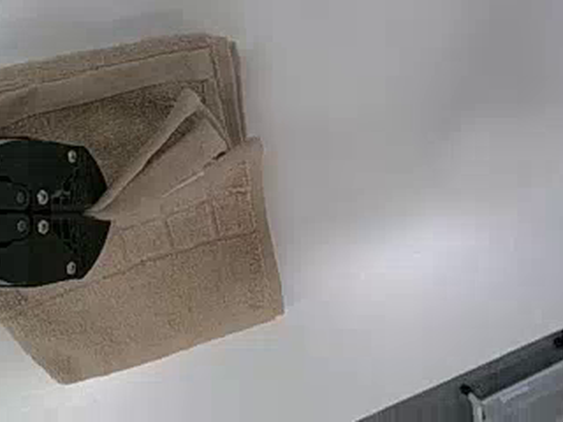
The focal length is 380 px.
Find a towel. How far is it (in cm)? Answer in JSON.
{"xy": [138, 101], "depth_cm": 24.1}
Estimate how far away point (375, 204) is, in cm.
32.8
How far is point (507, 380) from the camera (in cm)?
172.0
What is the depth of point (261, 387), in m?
0.36
